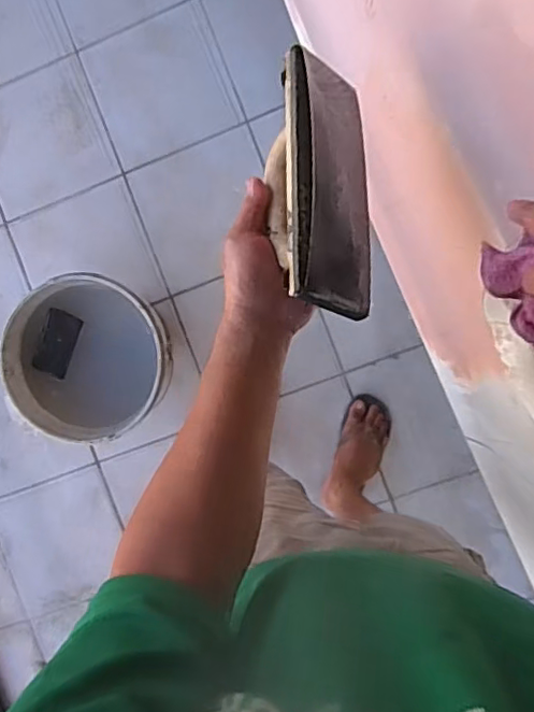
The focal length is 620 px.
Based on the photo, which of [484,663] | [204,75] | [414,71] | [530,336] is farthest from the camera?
[204,75]

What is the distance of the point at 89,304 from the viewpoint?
1.161 meters

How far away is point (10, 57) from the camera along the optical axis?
1391 mm

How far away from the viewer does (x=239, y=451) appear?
478mm

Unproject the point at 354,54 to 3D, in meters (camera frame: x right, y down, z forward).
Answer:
(0.097, -0.355, 0.737)

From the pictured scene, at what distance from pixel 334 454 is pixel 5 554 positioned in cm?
86.5

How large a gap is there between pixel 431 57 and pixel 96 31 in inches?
43.60

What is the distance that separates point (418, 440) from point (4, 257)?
1.088 metres

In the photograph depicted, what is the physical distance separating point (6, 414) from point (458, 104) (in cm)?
127.3

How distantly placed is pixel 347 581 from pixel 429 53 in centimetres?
45.3

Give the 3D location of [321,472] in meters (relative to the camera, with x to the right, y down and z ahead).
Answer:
(0.114, 0.267, 1.475)

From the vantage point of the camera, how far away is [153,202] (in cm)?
141.8

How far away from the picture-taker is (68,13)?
1.377m

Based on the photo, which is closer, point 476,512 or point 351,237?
point 351,237

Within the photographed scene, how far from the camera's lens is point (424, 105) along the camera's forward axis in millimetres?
619

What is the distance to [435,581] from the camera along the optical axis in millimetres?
435

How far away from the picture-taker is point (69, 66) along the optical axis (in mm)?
1383

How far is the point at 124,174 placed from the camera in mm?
1403

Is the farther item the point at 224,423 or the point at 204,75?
the point at 204,75

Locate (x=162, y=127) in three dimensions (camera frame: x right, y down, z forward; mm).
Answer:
(-247, -528, 1388)

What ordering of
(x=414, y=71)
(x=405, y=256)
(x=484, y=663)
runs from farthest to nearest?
1. (x=405, y=256)
2. (x=414, y=71)
3. (x=484, y=663)

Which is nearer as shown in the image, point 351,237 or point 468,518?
point 351,237

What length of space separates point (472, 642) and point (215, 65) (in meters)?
1.302
